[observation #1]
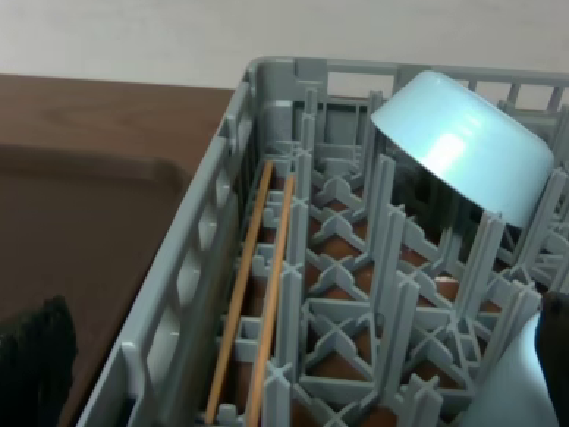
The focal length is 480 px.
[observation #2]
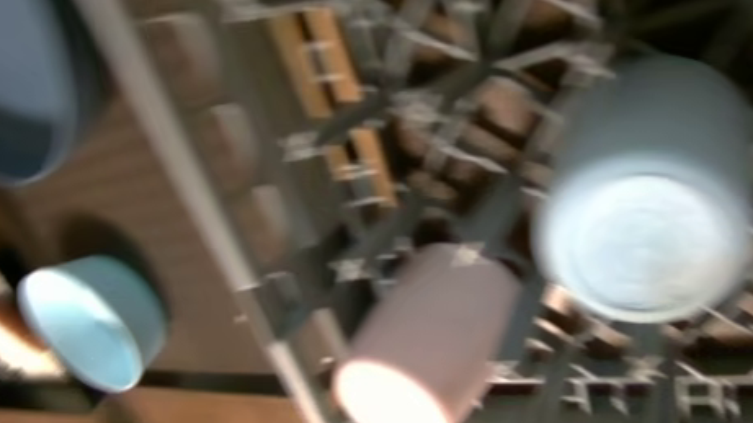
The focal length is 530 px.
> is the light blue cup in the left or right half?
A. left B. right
A.
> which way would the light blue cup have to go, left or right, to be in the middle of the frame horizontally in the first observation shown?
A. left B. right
A.
